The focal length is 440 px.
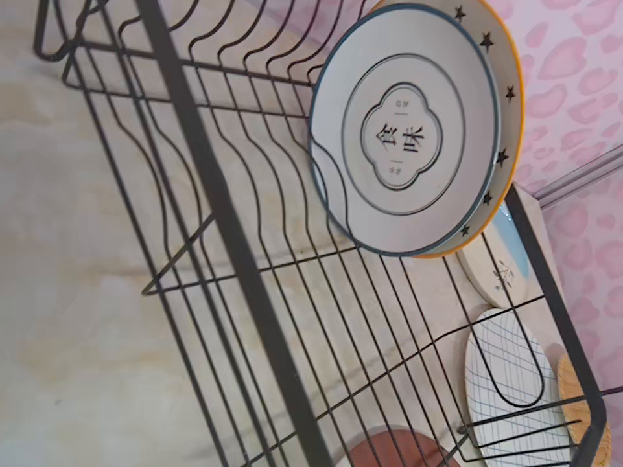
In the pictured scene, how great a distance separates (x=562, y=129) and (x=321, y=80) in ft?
1.755

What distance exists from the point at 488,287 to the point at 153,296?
453 millimetres

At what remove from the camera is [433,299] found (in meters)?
0.508

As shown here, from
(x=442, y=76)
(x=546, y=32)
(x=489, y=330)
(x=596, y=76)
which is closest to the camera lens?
(x=442, y=76)

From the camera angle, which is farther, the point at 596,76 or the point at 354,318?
the point at 596,76

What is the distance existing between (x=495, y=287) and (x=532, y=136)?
0.318m

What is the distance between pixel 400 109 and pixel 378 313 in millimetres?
187

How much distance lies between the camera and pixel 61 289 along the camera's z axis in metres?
0.291

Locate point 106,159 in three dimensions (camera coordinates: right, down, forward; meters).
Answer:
(-0.137, -0.045, 0.344)

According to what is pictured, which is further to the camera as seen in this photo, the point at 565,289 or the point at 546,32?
the point at 565,289

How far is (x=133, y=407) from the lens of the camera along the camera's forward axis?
0.926ft

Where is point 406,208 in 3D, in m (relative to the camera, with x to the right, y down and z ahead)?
(0.091, -0.021, 0.409)

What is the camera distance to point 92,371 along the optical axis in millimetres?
279

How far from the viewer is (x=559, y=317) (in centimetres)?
37.3

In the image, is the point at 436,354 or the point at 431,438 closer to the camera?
the point at 431,438

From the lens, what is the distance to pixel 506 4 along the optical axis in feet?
1.835

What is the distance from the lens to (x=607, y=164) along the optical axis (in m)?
0.803

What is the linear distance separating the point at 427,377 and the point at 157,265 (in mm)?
287

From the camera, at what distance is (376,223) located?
427mm

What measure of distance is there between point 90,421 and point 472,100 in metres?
0.341

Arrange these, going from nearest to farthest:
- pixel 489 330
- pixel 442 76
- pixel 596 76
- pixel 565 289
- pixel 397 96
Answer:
pixel 442 76
pixel 397 96
pixel 489 330
pixel 596 76
pixel 565 289

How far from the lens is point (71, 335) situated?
11.11 inches

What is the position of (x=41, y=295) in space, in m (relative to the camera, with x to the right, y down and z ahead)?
(-0.152, 0.036, 0.284)
